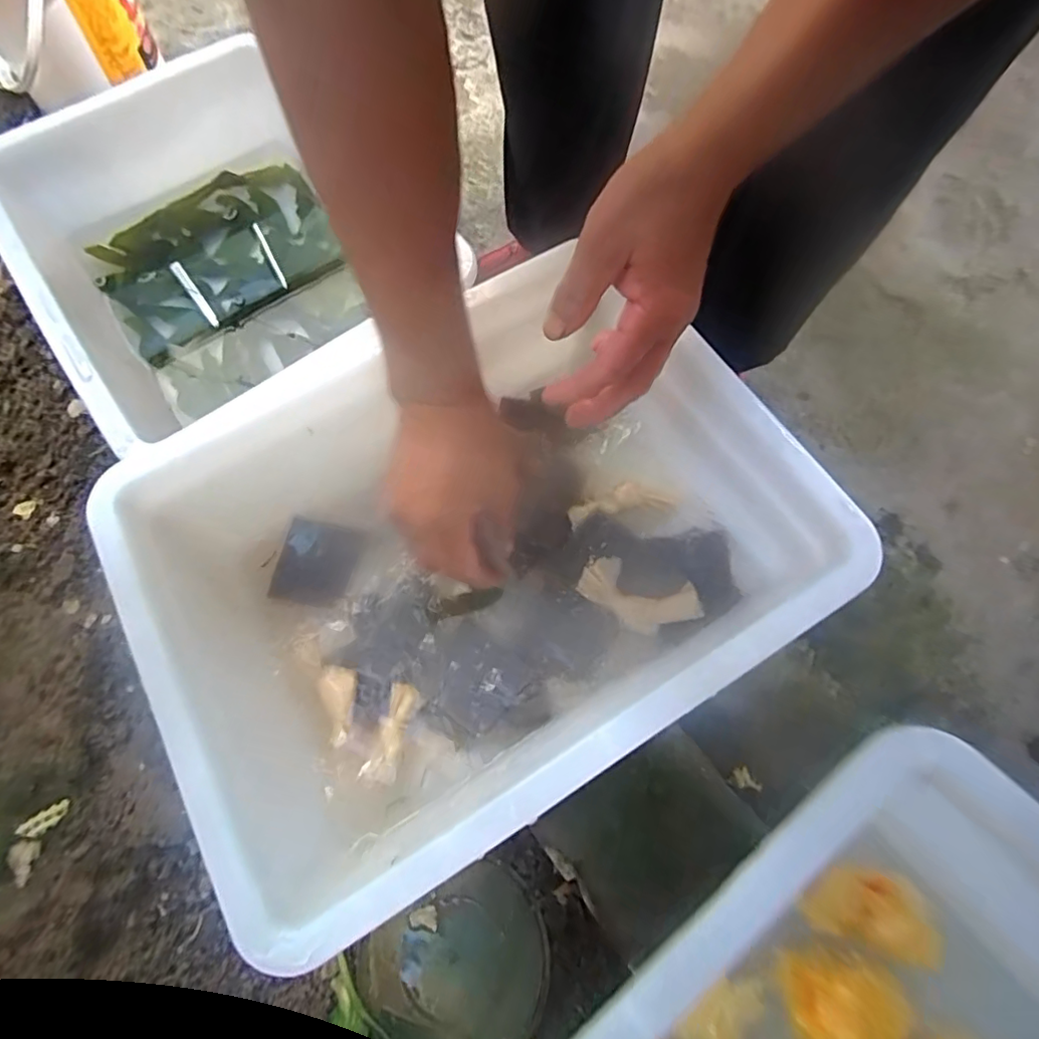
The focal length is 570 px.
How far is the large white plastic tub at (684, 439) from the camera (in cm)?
34.7
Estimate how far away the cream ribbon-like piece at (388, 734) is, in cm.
35.8
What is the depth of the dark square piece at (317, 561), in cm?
40.7
